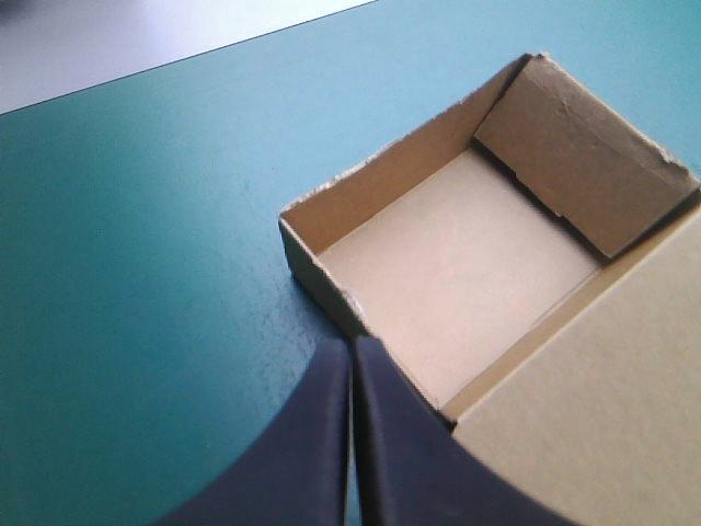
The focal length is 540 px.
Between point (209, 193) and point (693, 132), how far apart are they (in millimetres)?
514

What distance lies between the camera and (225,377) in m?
0.46

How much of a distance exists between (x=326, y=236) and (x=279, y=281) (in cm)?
6.2

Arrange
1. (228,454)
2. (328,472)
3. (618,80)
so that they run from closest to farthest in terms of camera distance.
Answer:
(328,472) < (228,454) < (618,80)

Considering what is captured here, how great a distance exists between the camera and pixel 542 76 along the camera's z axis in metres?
0.45

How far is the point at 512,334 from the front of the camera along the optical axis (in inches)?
18.65

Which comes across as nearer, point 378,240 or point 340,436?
point 340,436

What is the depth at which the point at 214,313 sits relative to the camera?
18.83 inches

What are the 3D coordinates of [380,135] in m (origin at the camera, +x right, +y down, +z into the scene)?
(0.036, -0.105, 0.567)

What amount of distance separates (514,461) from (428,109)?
1.239 ft

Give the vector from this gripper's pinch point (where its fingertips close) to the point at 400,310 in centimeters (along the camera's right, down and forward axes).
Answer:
(4.7, 3.5, 36.0)

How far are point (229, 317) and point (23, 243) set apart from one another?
204 millimetres

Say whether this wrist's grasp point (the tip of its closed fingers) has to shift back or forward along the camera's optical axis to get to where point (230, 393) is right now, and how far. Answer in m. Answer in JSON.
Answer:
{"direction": "forward", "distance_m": 0.330}

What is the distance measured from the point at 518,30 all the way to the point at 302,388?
645 millimetres

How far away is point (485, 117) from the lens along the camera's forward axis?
51.9cm

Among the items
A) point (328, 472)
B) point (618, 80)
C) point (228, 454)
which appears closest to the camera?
point (328, 472)

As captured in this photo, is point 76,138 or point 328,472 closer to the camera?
point 328,472

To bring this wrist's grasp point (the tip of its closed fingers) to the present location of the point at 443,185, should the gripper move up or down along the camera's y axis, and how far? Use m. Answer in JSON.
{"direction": "up", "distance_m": 0.081}

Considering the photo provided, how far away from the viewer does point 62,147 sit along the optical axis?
1.792 feet

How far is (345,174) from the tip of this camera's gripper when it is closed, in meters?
0.30

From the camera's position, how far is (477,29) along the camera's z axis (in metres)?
0.64

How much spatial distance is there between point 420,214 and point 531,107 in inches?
5.36

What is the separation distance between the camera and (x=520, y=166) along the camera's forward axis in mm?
525

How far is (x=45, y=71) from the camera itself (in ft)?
1.93

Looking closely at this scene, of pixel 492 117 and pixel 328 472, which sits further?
pixel 492 117

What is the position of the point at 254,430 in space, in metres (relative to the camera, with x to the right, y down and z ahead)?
(-0.073, 0.156, 0.437)

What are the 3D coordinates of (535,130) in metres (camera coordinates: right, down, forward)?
(0.169, -0.094, 0.486)
